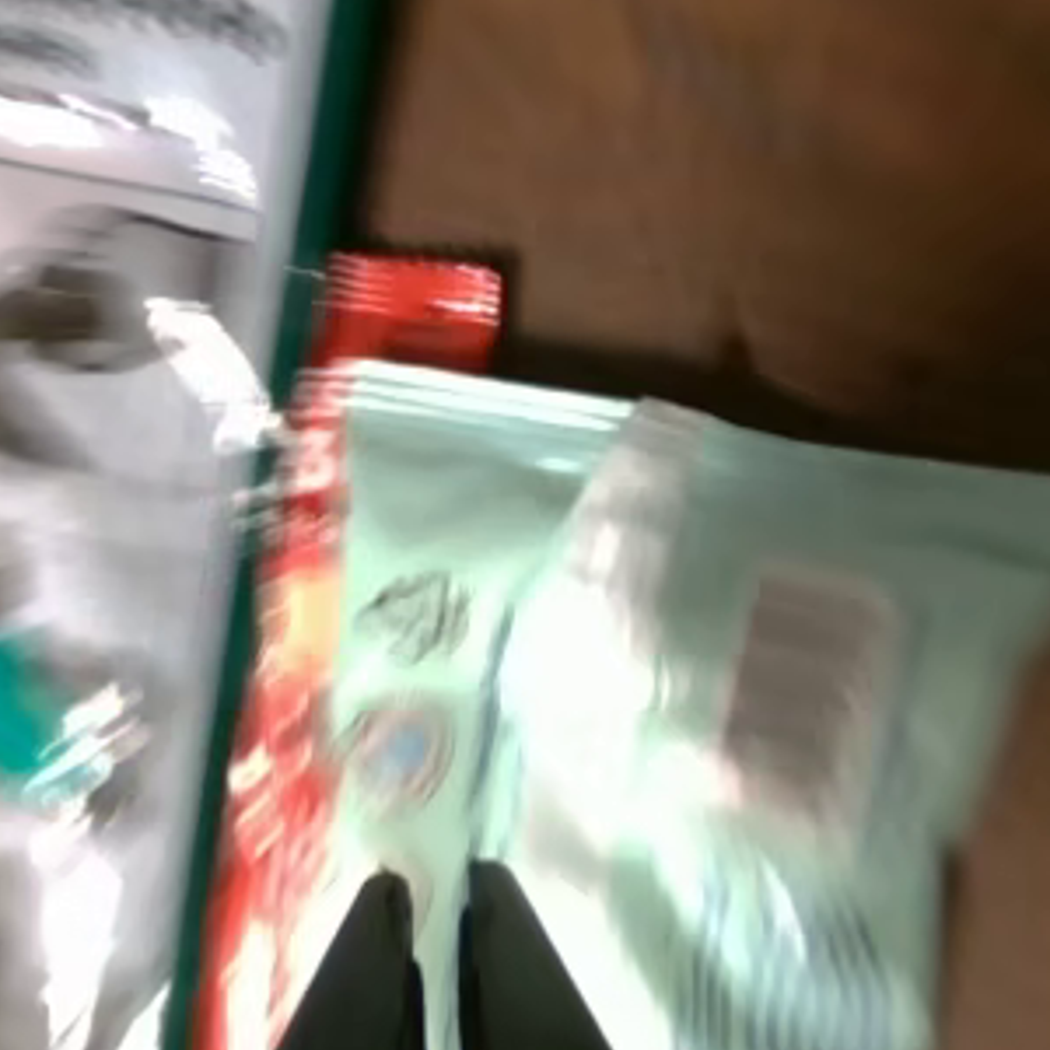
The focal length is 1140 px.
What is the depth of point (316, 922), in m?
0.163
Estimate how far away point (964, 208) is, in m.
0.134
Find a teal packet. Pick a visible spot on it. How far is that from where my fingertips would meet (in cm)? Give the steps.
Where the fingertips would meet: pixel (410, 968), depth ≈ 9.5 cm
Teal packet: pixel (792, 610), depth ≈ 14.2 cm
Forward = object depth - fingertip depth = 14.2 - 9.5 = 4.7 cm
Right of the fingertips ≈ 4.8 cm
Down from the fingertips ≈ -2.7 cm
Total distance = √(forward² + right² + down²) = √(4.7² + 4.8² + (-2.7)²) = 7.2 cm
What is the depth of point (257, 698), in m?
0.157
